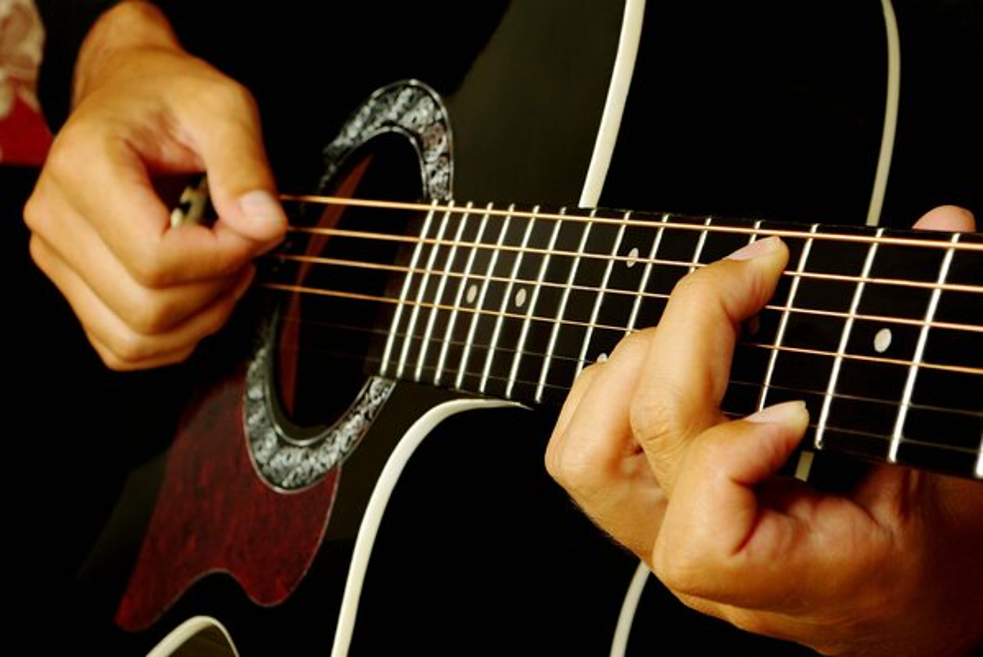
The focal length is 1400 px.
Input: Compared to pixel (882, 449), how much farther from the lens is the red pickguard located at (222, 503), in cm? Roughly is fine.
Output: 17 centimetres
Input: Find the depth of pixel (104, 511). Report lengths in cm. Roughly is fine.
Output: 51 centimetres
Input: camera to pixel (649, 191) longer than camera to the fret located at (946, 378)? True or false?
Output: true
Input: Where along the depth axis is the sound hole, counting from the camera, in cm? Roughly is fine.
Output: 44 centimetres
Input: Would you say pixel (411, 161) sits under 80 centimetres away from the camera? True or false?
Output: true
